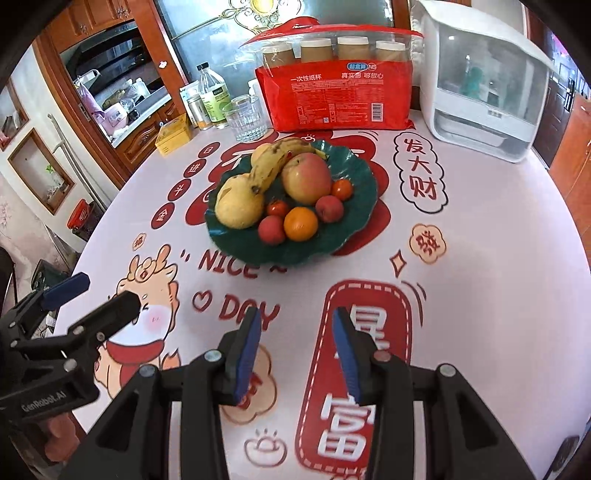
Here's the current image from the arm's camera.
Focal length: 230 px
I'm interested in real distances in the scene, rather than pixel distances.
Q1. Please compute the straight-line distance between the point at <158, 252> and the point at <411, 107>.
A1. Around 63.1 cm.

Q2. please estimate depth for the point at <256, 184>
A2. Around 24.3 cm.

Q3. For the point at <411, 107> and the point at <313, 287>, whose distance to the camera is larger?
A3. The point at <411, 107>.

Q4. What's farther from the viewpoint: the point at <314, 415> or the point at <158, 252>?
A4. The point at <158, 252>.

